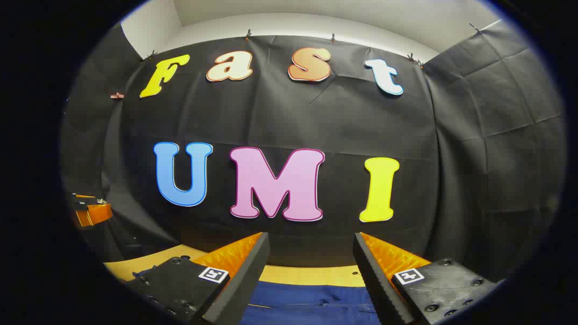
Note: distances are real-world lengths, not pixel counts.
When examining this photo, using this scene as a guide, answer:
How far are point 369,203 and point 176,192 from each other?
0.808 meters

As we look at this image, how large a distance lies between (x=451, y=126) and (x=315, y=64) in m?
0.799

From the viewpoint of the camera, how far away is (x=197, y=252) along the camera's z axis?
64.7 cm

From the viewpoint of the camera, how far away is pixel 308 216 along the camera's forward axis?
0.603 meters

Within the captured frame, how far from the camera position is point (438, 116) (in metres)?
0.635

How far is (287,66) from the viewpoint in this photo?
682mm

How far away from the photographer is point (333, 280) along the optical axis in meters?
0.515

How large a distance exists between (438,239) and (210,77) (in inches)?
58.46

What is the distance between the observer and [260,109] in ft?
2.122

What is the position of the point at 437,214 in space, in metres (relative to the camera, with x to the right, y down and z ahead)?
(0.746, 0.318, 0.592)

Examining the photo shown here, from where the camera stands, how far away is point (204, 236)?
64.3 cm

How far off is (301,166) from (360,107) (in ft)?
1.220

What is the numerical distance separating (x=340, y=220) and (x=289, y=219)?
0.195 m

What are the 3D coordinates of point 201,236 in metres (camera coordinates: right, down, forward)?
(-0.412, 0.380, 0.644)

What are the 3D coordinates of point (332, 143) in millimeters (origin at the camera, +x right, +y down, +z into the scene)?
(160, -81, 615)

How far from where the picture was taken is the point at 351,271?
57.6 centimetres

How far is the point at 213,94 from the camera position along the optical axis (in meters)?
0.655

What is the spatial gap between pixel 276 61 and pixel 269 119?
0.353 metres
